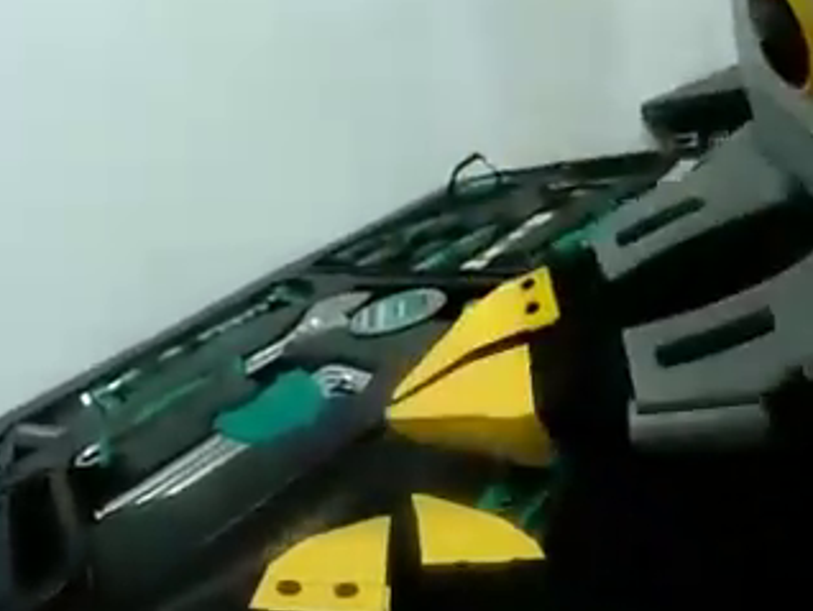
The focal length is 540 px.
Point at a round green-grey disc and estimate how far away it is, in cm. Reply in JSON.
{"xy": [400, 313], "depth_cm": 28.9}
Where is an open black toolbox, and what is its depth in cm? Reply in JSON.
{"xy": [123, 553], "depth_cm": 14.9}
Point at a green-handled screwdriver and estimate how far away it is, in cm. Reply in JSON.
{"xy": [259, 412], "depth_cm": 23.0}
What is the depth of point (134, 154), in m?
0.565
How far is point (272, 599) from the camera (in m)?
0.072
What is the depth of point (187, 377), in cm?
30.0
